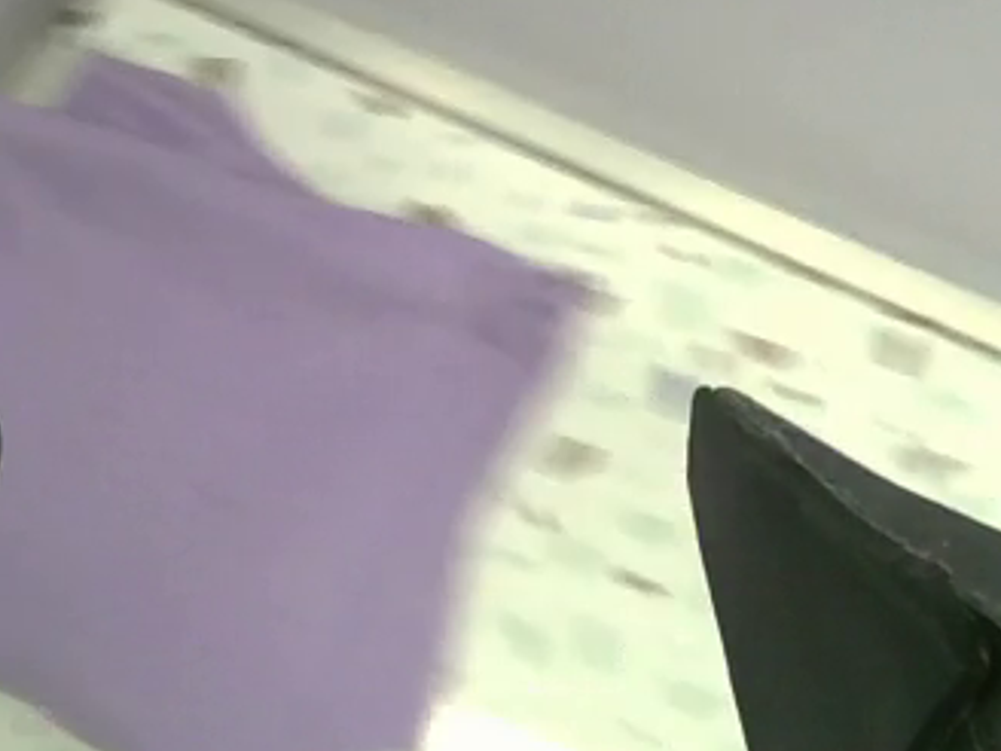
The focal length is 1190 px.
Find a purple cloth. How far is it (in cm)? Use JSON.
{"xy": [254, 386], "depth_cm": 46.4}
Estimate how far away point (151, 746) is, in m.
0.414
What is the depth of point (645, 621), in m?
0.443
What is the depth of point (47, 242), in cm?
48.0
